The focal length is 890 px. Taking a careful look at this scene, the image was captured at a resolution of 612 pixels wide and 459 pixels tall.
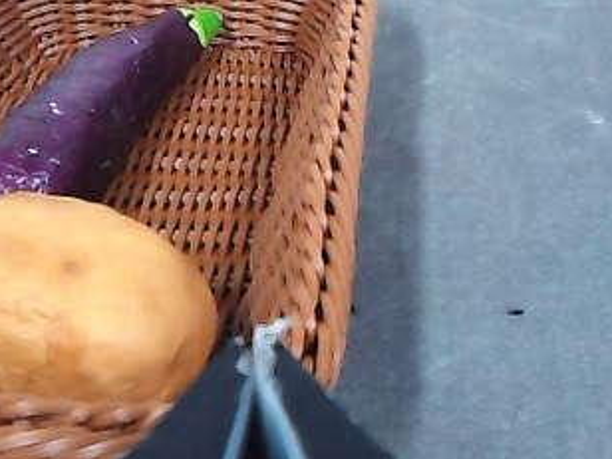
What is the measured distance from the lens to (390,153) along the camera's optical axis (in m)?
0.359

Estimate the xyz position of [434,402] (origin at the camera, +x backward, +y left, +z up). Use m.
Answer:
(-0.265, -0.037, -0.050)

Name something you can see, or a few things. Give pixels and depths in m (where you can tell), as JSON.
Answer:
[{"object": "dark purple sweet potato", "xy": [92, 106], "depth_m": 0.298}, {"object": "brown wicker basket", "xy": [291, 90]}, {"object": "orange-brown potato", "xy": [52, 299], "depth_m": 0.206}]

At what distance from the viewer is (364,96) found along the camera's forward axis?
28.9 centimetres

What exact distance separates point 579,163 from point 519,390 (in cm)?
11.8

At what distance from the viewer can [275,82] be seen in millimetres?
384

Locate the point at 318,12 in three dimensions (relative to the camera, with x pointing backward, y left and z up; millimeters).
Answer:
(-384, -6, 94)

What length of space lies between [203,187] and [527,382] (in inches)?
5.20

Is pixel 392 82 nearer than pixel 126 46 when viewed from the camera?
No

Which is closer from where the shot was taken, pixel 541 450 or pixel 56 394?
pixel 56 394

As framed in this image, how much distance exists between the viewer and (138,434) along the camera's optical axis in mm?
178

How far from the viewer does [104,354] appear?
0.664ft

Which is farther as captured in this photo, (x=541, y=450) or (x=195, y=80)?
(x=195, y=80)

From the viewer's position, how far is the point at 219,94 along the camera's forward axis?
0.375 metres

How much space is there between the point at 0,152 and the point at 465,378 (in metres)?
0.159

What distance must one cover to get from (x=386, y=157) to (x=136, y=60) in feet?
0.347

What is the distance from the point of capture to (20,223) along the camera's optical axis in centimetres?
22.2

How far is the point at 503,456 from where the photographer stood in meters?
0.251
